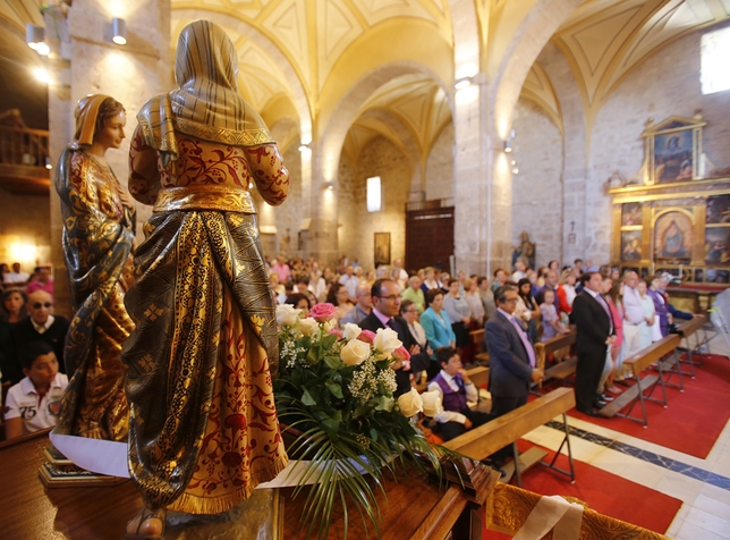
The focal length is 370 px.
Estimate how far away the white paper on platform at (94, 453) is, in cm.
160.4
